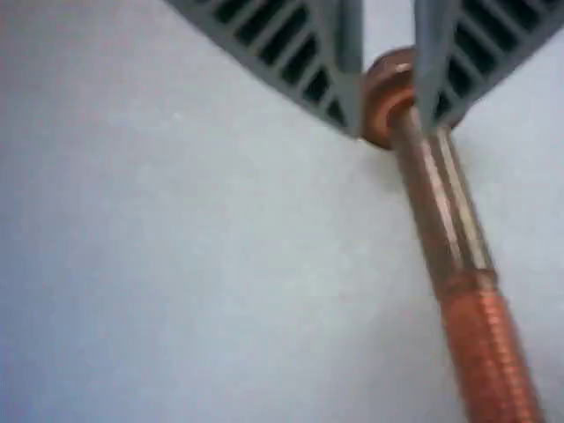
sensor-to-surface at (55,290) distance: 21.7 centimeters
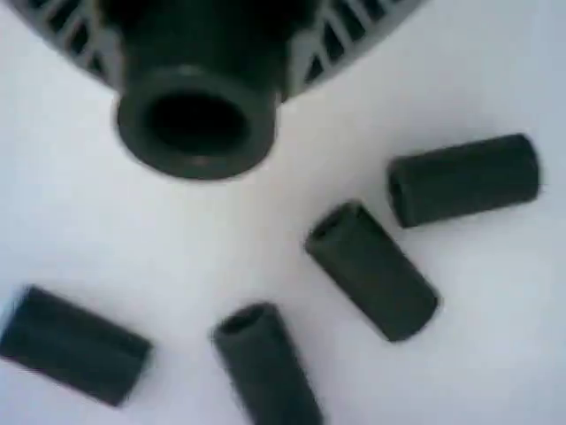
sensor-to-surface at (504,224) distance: 22.3 centimeters
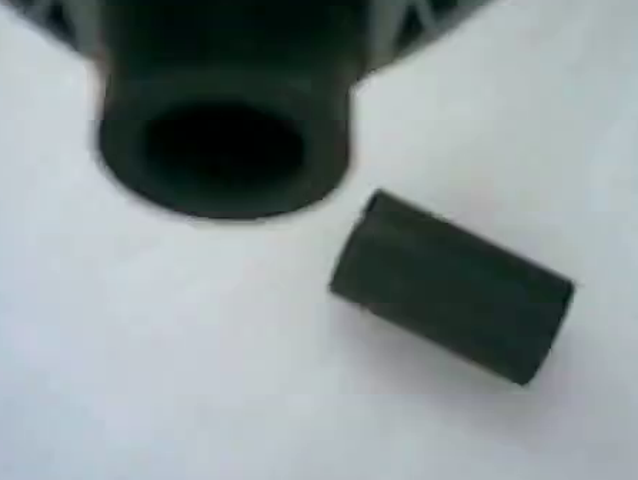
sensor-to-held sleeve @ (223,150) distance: 8.0 centimeters
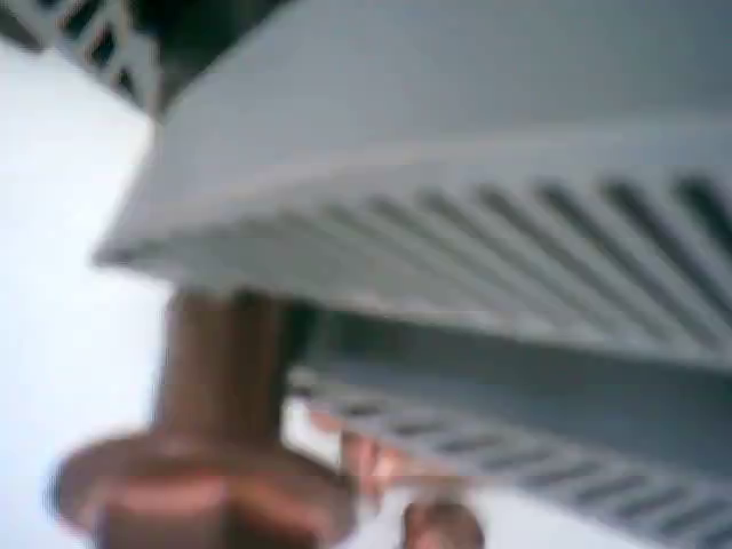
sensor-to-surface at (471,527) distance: 18.7 centimeters
